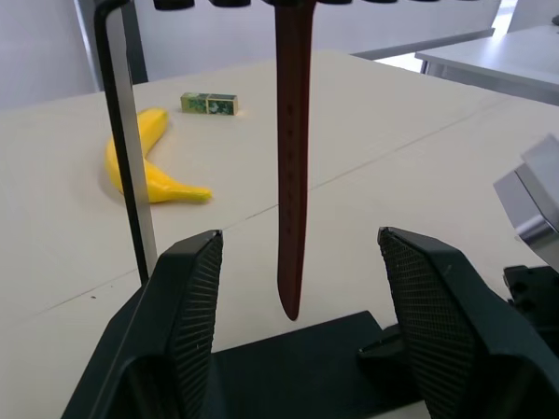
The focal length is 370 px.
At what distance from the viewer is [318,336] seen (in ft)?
0.638

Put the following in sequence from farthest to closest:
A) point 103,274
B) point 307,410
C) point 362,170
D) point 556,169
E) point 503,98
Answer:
point 503,98 → point 362,170 → point 103,274 → point 307,410 → point 556,169

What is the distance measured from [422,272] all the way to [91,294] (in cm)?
21.2

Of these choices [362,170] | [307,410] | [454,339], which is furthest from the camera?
[362,170]

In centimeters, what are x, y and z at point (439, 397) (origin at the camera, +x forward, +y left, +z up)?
(7.0, -3.0, -3.6)

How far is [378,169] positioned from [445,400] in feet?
0.990

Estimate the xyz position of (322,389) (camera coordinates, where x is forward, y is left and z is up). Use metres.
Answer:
(0.172, -0.020, -0.084)

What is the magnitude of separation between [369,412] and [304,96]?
146 mm

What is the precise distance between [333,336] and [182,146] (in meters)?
0.271

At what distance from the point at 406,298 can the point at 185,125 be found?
0.401 m

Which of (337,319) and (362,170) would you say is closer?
(337,319)

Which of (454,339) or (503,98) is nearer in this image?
(454,339)

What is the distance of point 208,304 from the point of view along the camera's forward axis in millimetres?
80

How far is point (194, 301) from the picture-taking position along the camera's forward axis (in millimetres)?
70

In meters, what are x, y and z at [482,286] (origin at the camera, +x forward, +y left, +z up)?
(0.066, -0.037, -0.014)

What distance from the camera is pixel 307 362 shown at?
0.183 m

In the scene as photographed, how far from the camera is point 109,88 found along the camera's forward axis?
0.079 meters

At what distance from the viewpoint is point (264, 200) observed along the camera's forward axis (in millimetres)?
306

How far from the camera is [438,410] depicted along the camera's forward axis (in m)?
0.070

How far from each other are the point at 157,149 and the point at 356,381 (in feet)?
1.001

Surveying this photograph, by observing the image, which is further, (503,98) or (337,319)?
(503,98)

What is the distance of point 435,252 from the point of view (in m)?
0.075

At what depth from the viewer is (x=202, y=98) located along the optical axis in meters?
0.458
